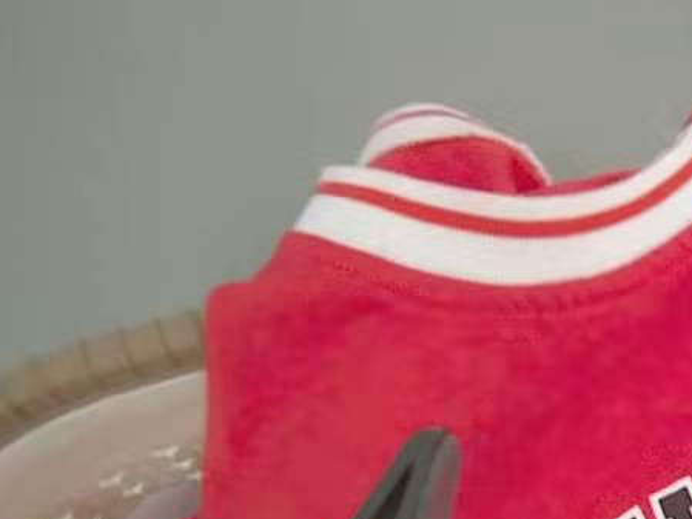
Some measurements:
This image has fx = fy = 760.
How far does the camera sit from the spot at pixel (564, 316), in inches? 6.1 in
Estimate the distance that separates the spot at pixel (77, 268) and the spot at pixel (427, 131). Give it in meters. 0.198 m
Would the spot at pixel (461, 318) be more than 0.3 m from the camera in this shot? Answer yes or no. no
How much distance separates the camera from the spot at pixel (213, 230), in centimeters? 33.7 cm
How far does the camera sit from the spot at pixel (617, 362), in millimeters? 159 mm
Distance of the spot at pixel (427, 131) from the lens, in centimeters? 17.5 cm
